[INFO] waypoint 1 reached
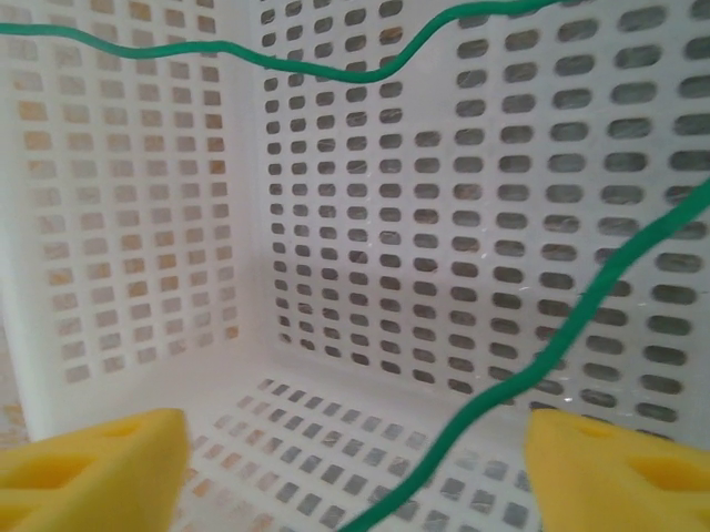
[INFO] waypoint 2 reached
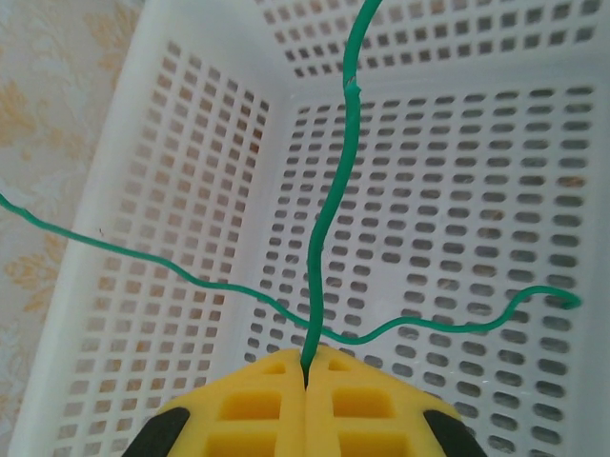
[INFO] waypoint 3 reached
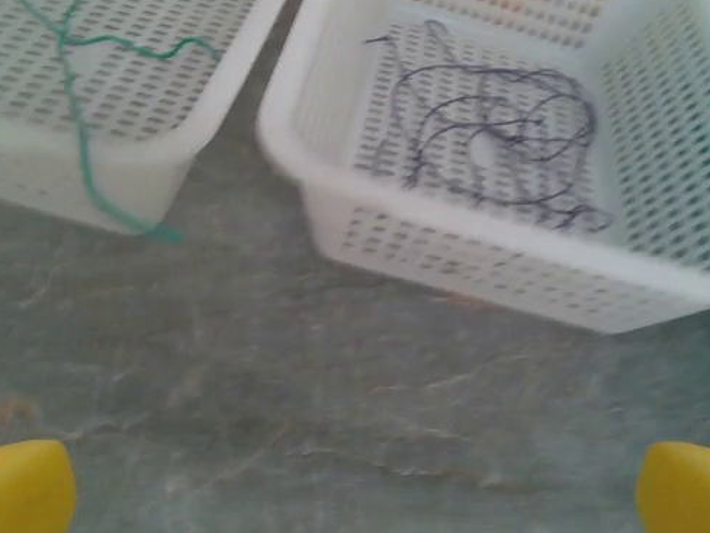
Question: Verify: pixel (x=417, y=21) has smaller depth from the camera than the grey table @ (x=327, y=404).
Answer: no

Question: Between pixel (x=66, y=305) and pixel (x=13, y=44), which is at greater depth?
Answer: pixel (x=13, y=44)

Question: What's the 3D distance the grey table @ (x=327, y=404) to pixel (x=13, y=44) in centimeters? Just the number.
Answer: 31.5

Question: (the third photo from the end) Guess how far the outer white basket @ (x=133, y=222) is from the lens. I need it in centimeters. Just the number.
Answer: 18.6

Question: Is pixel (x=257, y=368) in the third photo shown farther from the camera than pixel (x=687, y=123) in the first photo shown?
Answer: yes

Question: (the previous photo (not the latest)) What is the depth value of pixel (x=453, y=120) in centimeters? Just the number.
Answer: 20.8

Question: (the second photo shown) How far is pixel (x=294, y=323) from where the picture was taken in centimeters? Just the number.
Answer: 22.7

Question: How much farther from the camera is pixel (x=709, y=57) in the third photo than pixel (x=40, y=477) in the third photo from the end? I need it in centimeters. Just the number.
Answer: 29.6

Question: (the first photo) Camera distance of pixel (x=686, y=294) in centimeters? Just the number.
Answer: 12.4

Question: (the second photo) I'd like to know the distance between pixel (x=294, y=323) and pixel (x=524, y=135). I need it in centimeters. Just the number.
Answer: 16.1

